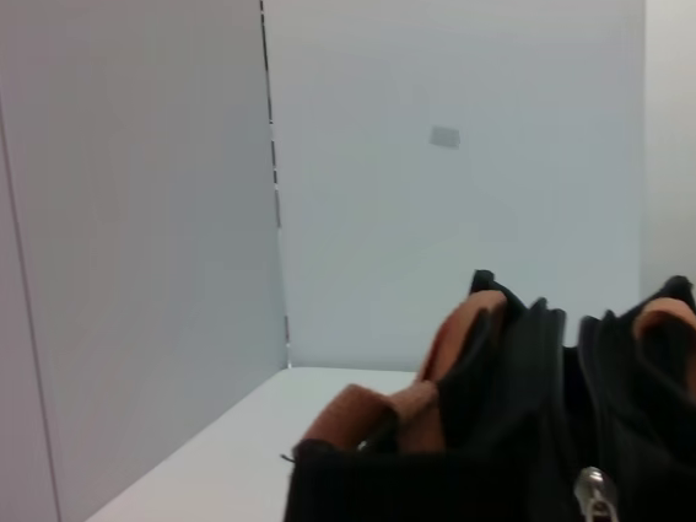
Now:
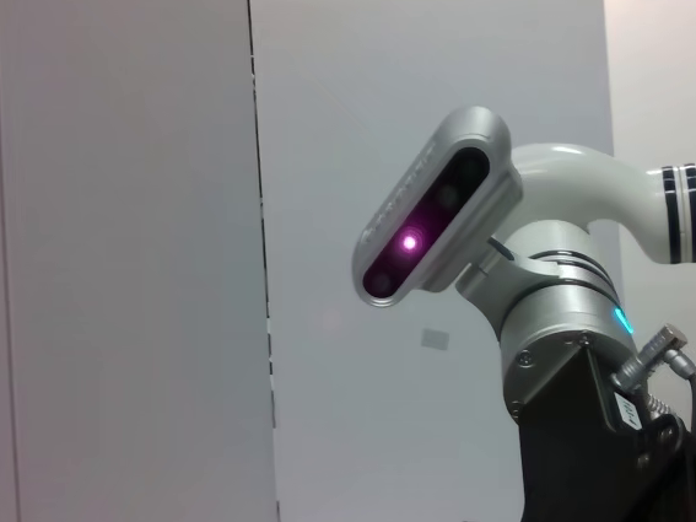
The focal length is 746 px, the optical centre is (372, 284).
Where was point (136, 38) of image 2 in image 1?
out of view
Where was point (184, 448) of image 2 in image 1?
[191, 237]
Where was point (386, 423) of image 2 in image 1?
[392, 223]
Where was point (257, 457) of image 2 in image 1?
[263, 254]
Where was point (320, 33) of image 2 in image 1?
out of view
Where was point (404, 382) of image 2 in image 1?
[412, 182]
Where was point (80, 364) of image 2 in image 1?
[77, 138]
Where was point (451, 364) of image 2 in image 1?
[460, 163]
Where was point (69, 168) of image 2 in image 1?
out of view
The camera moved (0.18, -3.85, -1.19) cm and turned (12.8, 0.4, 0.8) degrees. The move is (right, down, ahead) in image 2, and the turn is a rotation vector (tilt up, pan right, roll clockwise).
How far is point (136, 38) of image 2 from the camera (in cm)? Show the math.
In image 1: out of view, so can't triangulate
Estimated depth ≈ 66.0 cm
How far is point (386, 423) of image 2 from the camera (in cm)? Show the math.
In image 1: (392, 223)
Lens distortion: small
With the camera's turn undone = (392, 223) rotated by (-12.8, -0.4, -0.8) degrees = (387, 390)
Disparity in y = 390 − 423 = -33 px
Pixels from centre = 390 − 284 = 106 px
Depth = (focal length × move down − pixels from centre × move ahead) ÷ disparity = (746 × (-3.85) − 106 × (-1.19)) ÷ (-33) = (-2872.1 − (-126.14)) ÷ (-33) = -2745.96 ÷ (-33) = 83.2 cm
